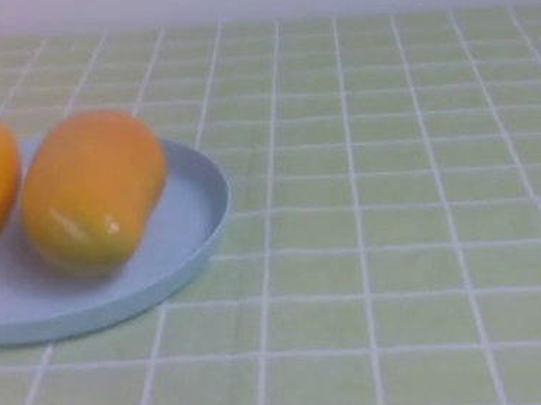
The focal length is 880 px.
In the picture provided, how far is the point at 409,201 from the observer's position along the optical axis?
48.9cm

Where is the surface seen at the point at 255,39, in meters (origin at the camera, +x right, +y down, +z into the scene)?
(-0.012, -0.134, 0.736)

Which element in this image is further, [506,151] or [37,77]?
[37,77]

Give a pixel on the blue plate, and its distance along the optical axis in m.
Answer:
(179,243), 0.464 m

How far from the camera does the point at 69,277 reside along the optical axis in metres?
0.445

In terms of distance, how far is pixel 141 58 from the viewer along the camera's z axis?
72.0 centimetres

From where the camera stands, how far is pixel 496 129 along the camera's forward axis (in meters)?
0.557

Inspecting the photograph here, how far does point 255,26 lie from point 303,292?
0.394 m

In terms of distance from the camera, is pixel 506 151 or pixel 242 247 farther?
pixel 506 151

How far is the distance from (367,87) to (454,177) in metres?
0.145

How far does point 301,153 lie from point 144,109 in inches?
5.42

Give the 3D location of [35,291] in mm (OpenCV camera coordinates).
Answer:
(-115, 44, 438)

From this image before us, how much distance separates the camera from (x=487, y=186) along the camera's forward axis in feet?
1.629

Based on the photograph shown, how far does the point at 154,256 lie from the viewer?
1.493 feet

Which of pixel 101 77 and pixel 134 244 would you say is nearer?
pixel 134 244

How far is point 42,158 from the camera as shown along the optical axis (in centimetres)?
44.0

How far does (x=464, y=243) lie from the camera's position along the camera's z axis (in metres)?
0.447
